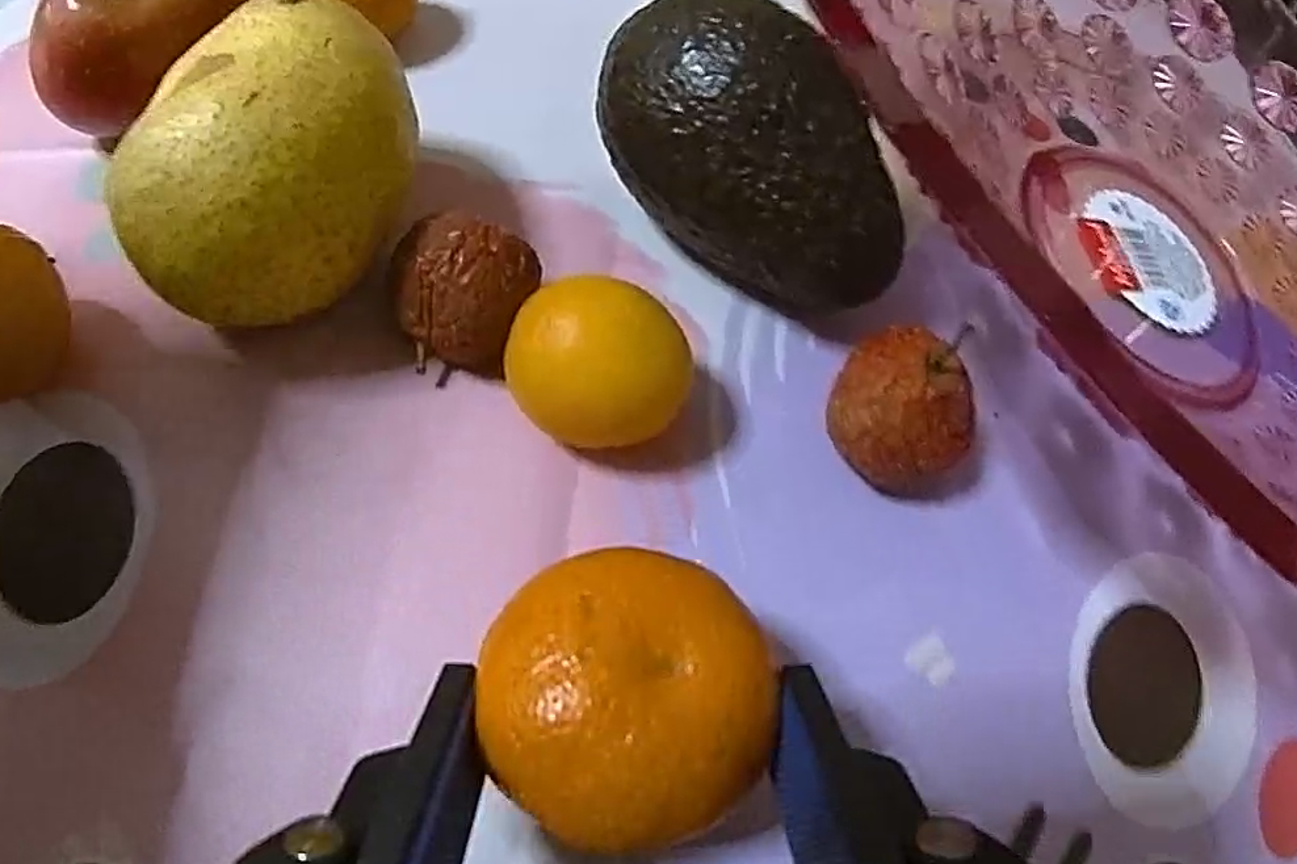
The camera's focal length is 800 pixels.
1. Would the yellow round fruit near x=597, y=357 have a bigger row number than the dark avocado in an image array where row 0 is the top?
yes
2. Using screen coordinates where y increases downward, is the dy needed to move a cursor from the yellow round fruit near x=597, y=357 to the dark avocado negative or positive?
negative
